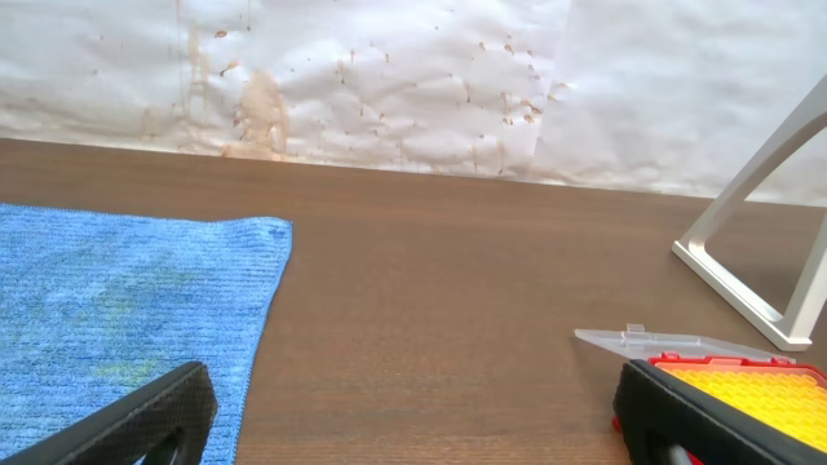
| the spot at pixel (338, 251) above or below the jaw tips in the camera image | above |
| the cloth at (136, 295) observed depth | 332 mm |
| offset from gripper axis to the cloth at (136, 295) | left: 228 mm; down: 118 mm |
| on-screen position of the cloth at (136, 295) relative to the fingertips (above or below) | above |
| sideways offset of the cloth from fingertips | left: 228 mm |
